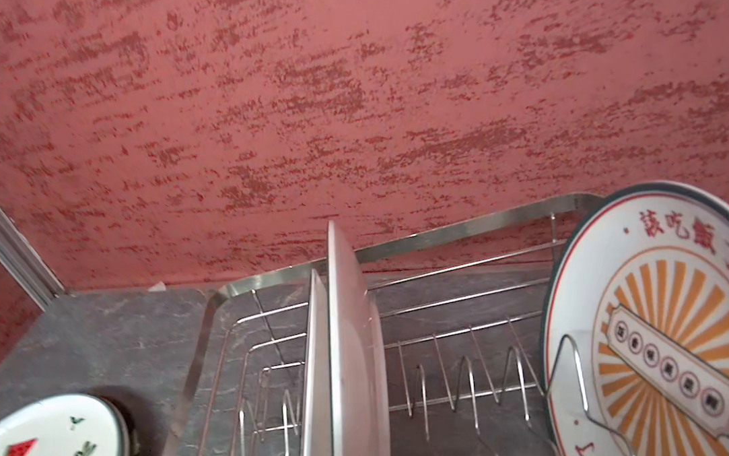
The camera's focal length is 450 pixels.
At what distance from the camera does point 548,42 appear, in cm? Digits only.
37.7
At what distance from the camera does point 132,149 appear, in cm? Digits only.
49.9
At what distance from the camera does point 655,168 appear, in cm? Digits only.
42.1
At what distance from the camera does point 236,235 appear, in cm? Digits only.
55.0
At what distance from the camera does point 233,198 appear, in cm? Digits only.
51.5
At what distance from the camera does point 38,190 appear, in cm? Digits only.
56.7
